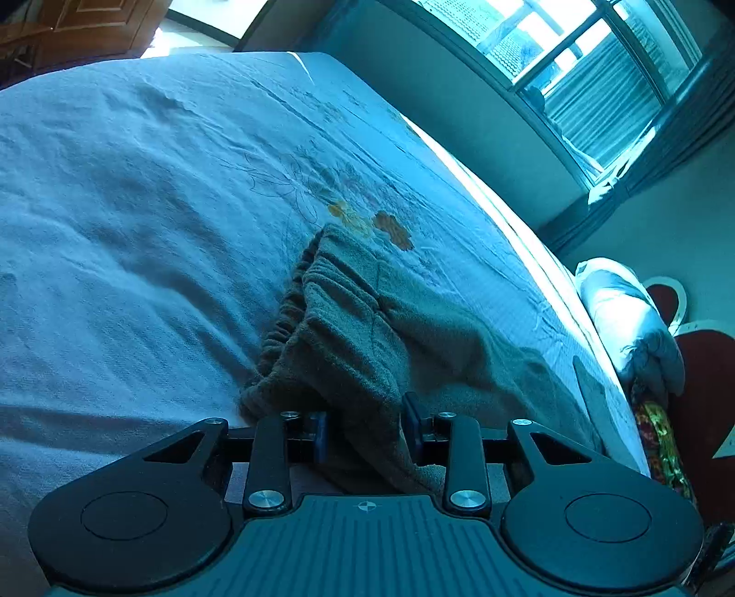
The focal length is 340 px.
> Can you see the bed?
Yes
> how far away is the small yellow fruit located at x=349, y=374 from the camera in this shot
Can't see any small yellow fruit
